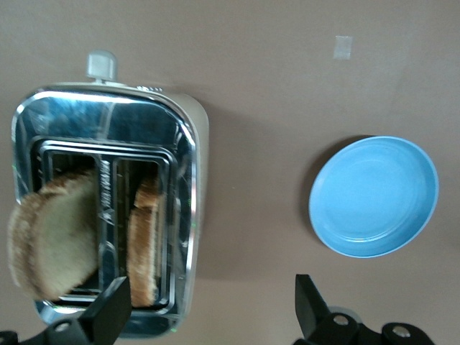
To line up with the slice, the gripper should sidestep left.
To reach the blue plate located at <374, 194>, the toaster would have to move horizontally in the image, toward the right.
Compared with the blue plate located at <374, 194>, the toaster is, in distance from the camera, closer.
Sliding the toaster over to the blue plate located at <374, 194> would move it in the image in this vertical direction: down.
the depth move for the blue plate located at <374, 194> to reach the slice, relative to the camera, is closer
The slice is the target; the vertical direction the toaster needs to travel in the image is down.
